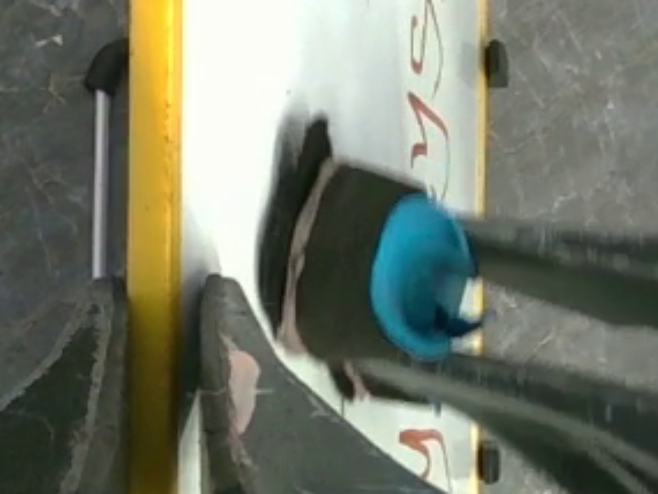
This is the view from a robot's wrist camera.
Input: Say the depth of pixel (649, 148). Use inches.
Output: 19.4
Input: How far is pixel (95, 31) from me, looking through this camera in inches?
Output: 12.9
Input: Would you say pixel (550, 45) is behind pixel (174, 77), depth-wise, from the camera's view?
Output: yes
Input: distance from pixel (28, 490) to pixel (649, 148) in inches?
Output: 18.0
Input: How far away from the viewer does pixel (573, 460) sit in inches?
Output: 7.8
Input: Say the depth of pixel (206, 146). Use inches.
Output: 5.5
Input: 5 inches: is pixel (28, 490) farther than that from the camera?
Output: no
